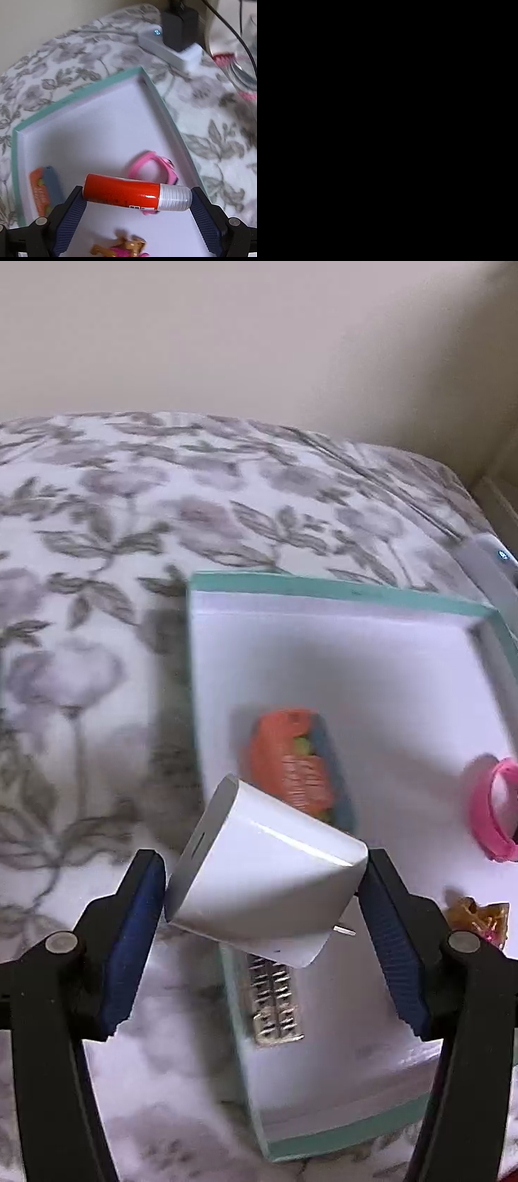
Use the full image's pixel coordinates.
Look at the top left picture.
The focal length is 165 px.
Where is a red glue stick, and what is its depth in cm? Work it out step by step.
Location: (130, 193)
Edge pixels: (135, 209), (139, 180)
Apparent span = √((139 − 135)² + (209 − 180)²) = 29 px
Actual span ≈ 1.9 cm
Depth = focal length × actual span ÷ apparent span = 165 × 1.9 ÷ 29 = 10.8 cm
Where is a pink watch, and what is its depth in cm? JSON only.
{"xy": [157, 164], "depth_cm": 18.8}
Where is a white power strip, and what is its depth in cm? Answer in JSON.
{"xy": [168, 51], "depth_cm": 22.3}
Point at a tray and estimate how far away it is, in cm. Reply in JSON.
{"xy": [79, 94], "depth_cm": 21.8}
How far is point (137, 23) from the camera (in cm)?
30.8
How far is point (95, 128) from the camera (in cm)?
21.8
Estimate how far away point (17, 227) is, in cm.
19.2
